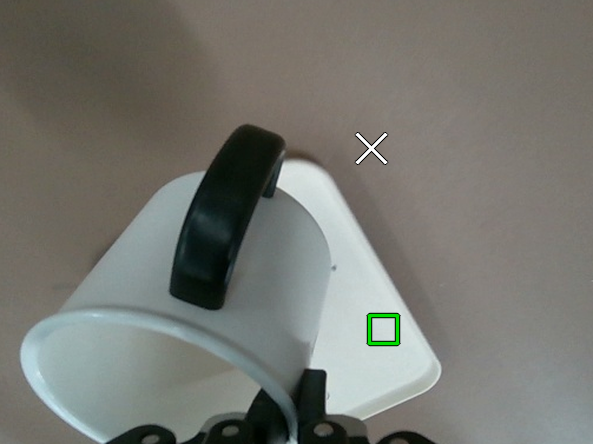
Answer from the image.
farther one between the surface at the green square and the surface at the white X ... surface at the green square
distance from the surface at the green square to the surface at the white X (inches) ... 7.4
